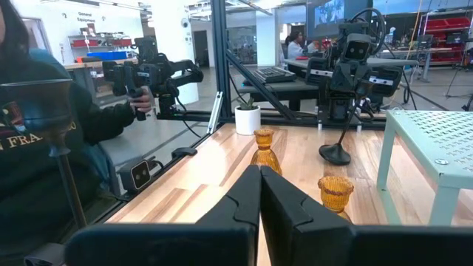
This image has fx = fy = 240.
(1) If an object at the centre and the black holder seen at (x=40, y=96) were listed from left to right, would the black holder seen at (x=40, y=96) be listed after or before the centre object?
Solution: Before
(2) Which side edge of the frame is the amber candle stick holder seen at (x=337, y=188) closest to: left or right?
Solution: Right
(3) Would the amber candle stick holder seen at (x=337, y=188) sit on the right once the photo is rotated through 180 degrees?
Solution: No
